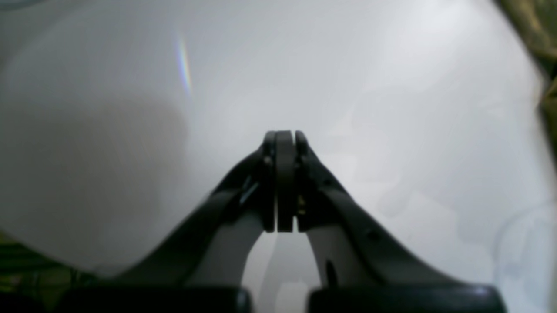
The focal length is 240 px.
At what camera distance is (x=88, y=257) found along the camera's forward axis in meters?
0.162

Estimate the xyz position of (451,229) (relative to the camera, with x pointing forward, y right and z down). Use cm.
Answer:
(17.8, 12.7, 5.3)

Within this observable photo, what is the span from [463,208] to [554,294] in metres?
0.091

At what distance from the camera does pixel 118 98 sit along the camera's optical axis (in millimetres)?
189

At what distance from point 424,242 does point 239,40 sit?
0.724ft

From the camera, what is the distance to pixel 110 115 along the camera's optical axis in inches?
7.31

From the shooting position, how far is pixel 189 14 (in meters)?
0.209

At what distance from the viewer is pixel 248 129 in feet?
0.619

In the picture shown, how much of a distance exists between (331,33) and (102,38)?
0.653 ft

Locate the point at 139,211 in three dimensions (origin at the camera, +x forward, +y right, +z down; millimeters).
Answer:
(171, -105, 38)

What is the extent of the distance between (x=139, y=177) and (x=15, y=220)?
9.1cm

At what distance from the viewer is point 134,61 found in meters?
0.197

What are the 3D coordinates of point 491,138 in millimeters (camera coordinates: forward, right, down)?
(198, 176, -18)

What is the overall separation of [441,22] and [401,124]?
117 mm

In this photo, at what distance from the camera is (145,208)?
17.2 centimetres

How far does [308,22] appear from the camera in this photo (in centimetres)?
21.4

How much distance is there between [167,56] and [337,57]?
0.479 ft

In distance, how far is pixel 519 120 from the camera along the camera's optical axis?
8.04 inches
